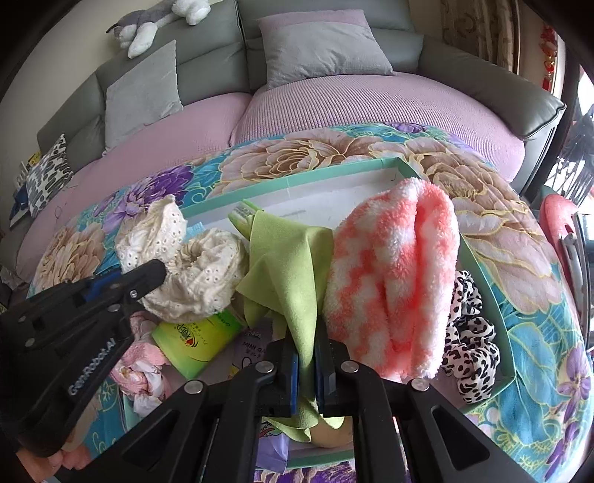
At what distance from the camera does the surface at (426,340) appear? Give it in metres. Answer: 0.081 m from the camera.
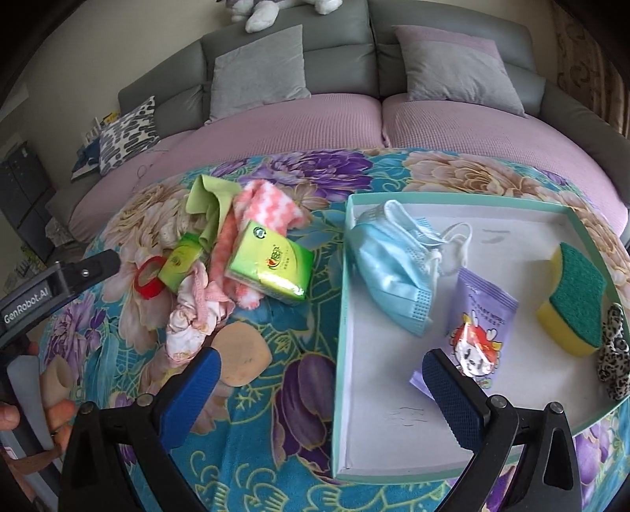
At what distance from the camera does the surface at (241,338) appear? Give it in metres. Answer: 0.174 m from the camera.
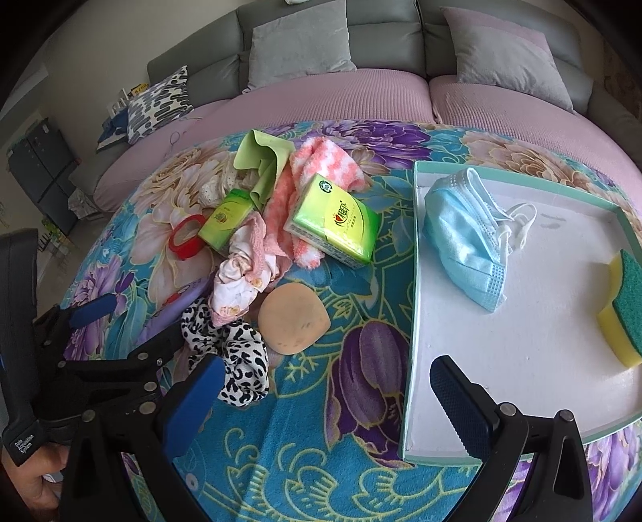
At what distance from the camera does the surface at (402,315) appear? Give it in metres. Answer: 0.163 m from the camera.
